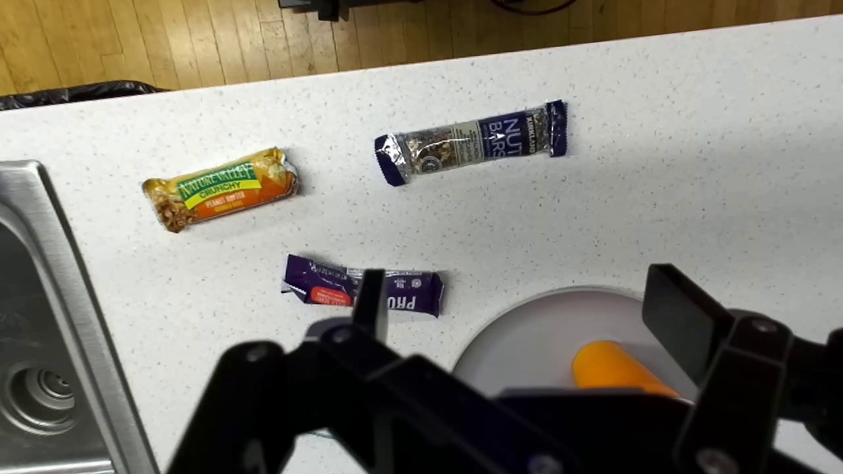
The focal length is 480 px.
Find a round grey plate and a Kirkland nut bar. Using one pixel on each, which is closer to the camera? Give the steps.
Round grey plate: at (526, 342), depth ≈ 48.0 cm
Kirkland nut bar: at (470, 141), depth ≈ 40.1 cm
Compare the depths: 40.1 < 48.0
Closer to the camera: Kirkland nut bar
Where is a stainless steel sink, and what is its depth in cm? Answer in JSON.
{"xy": [62, 277], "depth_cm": 45.4}
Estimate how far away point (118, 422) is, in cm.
50.4
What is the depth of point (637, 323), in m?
0.47
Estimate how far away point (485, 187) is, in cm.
43.2
